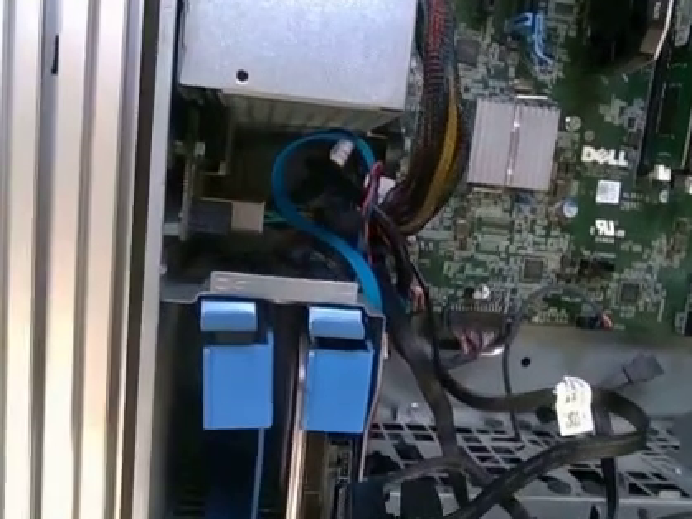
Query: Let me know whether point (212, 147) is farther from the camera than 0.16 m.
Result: Yep.
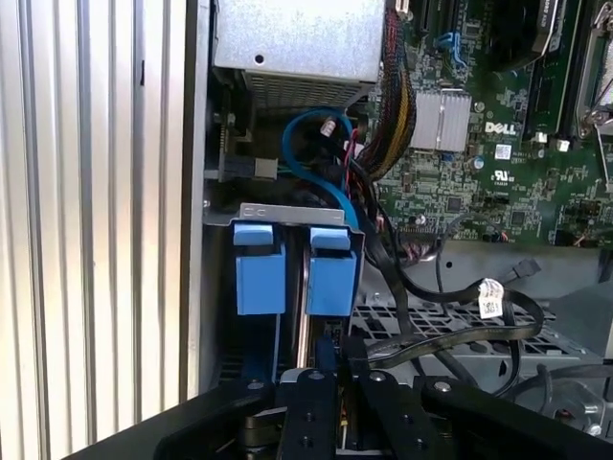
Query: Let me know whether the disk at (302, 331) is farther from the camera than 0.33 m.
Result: Nope.
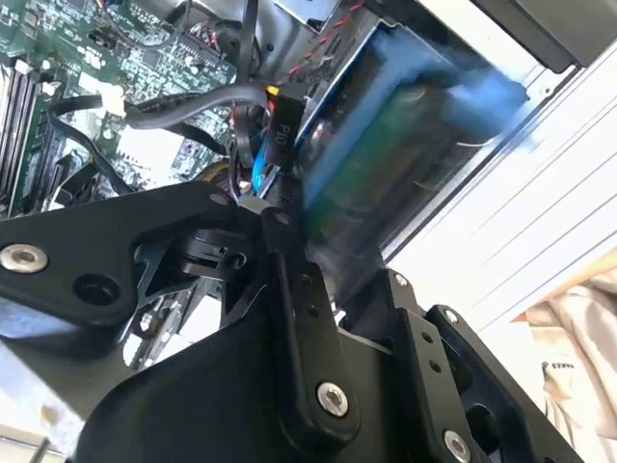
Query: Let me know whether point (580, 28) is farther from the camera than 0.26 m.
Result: Nope.
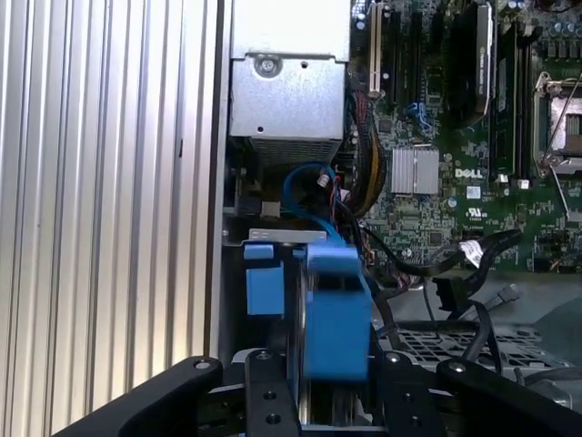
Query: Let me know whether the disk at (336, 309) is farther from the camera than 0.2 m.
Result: Nope.
